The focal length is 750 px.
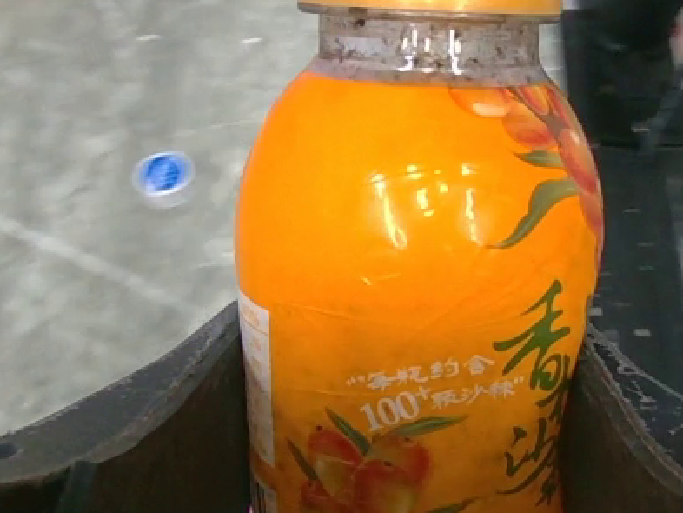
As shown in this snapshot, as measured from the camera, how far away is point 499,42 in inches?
4.01

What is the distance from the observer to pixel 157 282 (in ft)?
1.444

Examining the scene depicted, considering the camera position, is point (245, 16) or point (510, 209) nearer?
point (510, 209)

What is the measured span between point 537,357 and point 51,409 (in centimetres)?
35.8

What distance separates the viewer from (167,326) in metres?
0.429

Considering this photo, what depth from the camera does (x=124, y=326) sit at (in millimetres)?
429

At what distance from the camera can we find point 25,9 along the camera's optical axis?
1.734 ft

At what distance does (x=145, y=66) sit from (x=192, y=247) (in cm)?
13.9

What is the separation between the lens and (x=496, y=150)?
9.9cm

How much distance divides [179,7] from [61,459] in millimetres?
495

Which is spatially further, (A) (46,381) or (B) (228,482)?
(A) (46,381)

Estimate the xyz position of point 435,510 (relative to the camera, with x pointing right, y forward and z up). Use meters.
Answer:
(0.014, 0.109, -0.037)

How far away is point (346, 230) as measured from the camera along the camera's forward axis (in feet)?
0.327

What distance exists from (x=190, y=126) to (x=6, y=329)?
0.158 metres

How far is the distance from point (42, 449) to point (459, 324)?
0.050 m

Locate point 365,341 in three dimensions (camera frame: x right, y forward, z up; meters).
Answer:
(0.004, 0.102, -0.011)

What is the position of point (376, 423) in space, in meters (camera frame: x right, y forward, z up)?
(0.005, 0.106, -0.023)

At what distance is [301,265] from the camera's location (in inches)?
4.10

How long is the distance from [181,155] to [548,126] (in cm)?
38.0

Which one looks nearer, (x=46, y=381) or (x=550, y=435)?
(x=550, y=435)

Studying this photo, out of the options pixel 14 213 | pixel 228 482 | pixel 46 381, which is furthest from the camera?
pixel 14 213

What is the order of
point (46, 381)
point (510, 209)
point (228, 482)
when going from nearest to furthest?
1. point (510, 209)
2. point (228, 482)
3. point (46, 381)

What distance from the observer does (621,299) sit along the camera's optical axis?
42.9 centimetres
